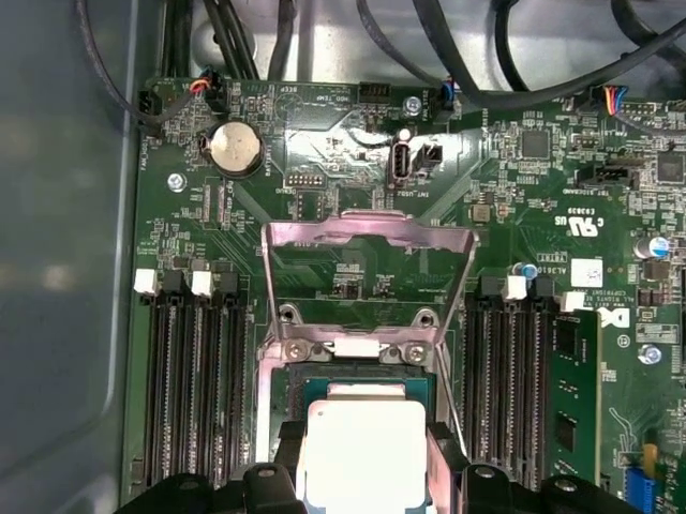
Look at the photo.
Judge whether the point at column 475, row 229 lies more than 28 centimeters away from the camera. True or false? false
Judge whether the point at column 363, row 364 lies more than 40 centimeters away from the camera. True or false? false
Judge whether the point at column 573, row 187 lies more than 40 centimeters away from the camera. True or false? false
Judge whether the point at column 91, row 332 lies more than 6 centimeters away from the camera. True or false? true
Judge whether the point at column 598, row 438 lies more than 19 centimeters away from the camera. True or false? false
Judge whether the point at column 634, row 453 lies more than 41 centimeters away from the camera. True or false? false
